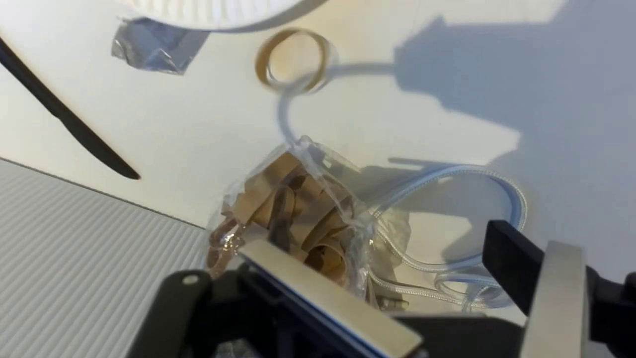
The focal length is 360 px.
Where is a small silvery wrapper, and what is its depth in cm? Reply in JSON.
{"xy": [159, 47], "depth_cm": 24.4}
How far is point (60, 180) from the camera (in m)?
0.338
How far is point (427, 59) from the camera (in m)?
0.219
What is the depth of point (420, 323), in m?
0.090
